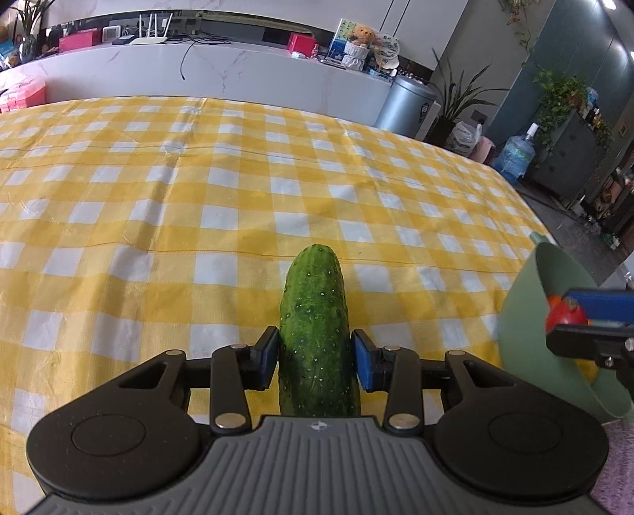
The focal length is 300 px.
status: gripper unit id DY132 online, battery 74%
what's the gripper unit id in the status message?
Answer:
the gripper unit id is DY132.
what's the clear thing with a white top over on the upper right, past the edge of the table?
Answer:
a plastic bottle
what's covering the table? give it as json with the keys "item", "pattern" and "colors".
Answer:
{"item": "tablecloth", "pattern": "checked", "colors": ["yellow", "white"]}
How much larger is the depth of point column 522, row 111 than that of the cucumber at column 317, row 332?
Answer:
1727 millimetres
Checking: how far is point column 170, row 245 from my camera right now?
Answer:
199 millimetres
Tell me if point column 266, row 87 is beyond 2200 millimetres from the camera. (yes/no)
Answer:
No
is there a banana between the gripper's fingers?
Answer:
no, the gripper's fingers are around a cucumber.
